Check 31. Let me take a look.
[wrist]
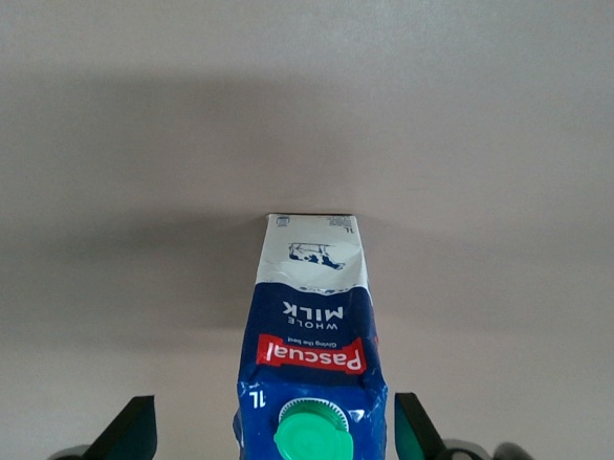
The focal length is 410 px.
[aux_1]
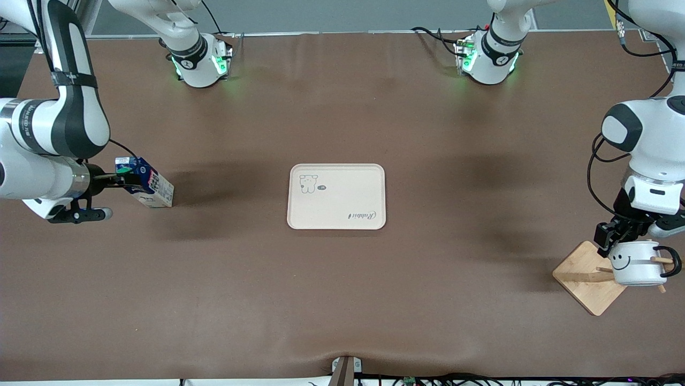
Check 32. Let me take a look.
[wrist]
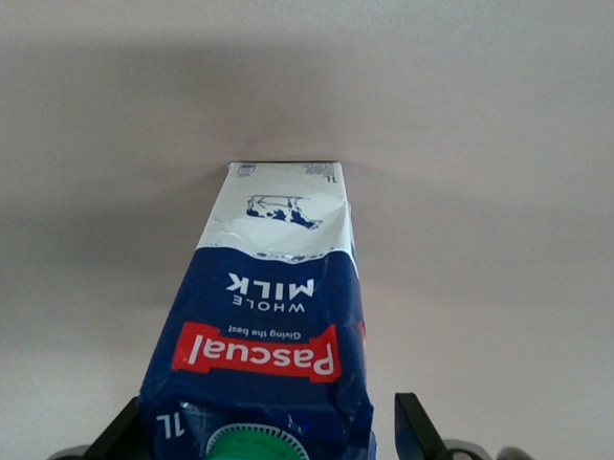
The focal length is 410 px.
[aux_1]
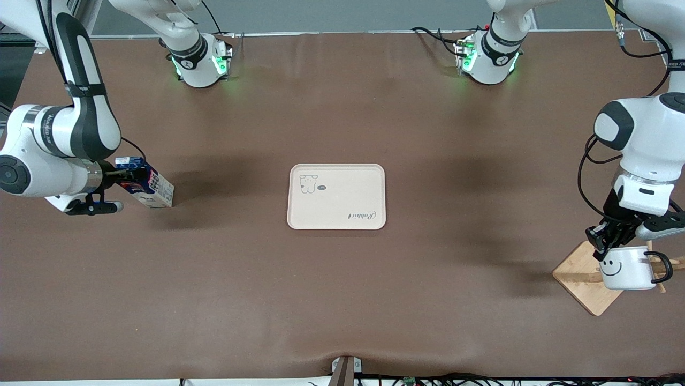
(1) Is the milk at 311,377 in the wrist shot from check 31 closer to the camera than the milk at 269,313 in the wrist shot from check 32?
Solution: No.
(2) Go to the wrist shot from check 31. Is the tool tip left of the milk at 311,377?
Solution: Yes.
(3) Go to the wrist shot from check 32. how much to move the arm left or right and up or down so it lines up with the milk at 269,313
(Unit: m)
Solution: Left by 0.001 m; up by 0.039 m.
